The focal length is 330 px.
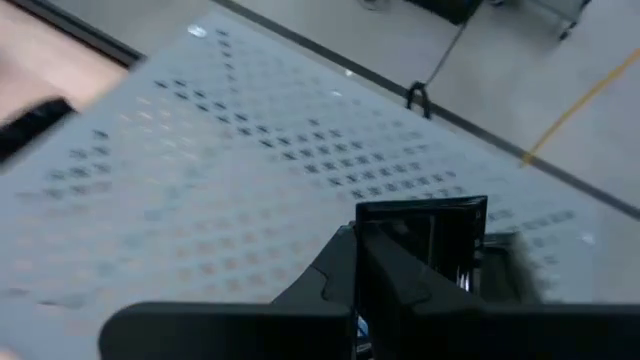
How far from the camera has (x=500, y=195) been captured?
20.9cm

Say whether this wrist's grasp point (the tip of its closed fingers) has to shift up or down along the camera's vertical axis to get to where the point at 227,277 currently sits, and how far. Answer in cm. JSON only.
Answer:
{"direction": "down", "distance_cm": 2.7}

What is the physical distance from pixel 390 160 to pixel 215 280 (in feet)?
0.41

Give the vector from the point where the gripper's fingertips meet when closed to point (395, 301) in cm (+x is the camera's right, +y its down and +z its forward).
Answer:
(0.4, 0.5, -4.4)

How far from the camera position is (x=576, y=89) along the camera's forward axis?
1818 millimetres

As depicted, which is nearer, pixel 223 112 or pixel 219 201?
pixel 219 201

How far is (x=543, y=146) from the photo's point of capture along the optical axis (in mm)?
1576

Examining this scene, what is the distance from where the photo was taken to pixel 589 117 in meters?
1.72

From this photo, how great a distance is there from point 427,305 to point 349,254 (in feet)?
0.09

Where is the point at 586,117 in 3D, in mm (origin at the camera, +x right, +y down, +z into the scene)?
(1419, -350, 1715)

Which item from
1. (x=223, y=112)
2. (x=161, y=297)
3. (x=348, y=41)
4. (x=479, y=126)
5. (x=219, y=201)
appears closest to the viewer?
(x=161, y=297)

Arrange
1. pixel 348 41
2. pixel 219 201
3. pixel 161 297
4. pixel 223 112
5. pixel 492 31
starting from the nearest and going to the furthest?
pixel 161 297 < pixel 219 201 < pixel 223 112 < pixel 348 41 < pixel 492 31

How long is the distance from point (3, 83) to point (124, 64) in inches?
4.85

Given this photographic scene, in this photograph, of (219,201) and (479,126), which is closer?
(219,201)

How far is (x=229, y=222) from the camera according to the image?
0.17m

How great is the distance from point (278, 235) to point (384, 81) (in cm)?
161.2

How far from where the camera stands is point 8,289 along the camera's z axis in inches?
5.48

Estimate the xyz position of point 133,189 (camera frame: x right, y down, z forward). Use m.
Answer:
(-0.099, 0.004, 0.169)

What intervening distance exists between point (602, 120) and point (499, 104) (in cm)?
58.5

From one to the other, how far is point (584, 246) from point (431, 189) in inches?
4.05

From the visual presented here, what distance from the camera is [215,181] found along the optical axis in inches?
6.99

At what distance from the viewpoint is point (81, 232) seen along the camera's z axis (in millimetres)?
155

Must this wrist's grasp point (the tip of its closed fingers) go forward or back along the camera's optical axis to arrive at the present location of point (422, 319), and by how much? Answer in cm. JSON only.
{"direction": "back", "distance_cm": 5.6}

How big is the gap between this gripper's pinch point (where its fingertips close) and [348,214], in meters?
0.07

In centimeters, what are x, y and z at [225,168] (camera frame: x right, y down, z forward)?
(-5.4, -0.8, 18.2)

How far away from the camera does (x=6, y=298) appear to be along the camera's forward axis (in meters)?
0.14

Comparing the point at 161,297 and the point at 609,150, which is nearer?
the point at 161,297
